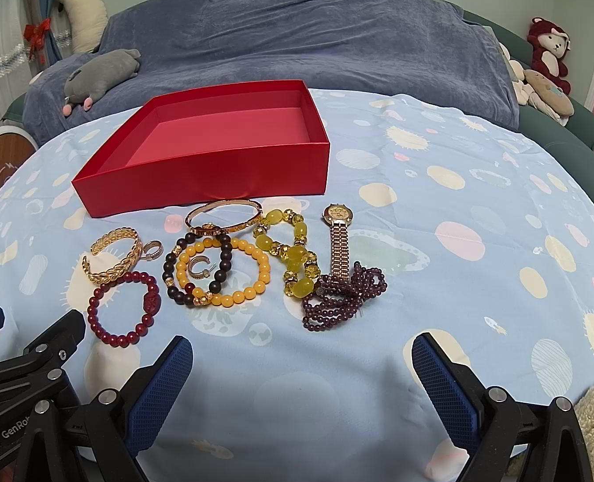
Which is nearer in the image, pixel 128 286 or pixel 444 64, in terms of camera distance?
pixel 128 286

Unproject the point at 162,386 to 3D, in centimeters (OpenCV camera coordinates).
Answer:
(-4.9, 5.1, 7.9)

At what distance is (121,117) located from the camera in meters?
0.466

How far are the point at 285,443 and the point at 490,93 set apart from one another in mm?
1399

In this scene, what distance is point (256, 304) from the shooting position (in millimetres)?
164

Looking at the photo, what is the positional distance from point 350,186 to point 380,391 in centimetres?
18.0

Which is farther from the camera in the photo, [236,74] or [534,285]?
[236,74]

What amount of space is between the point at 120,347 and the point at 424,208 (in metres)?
0.265

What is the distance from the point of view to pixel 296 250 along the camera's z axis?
0.575 ft

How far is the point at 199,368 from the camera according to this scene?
0.134 metres

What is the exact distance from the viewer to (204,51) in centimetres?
103.4

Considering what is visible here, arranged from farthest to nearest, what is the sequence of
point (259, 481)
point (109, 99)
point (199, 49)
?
point (199, 49) → point (109, 99) → point (259, 481)

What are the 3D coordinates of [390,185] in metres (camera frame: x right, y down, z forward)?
(0.090, -0.055, 0.252)

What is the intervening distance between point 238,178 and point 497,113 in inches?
47.60

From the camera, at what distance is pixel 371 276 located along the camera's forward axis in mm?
172

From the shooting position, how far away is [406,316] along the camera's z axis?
0.513 ft

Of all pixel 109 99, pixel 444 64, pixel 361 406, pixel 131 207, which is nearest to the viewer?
pixel 361 406

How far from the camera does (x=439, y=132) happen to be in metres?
0.369

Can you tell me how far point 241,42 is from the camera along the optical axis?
1.013m

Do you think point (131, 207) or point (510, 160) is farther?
point (510, 160)

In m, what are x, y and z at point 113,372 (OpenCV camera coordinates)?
(-0.115, 0.078, 0.126)

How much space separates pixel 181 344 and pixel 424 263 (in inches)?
6.61

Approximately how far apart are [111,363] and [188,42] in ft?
4.862
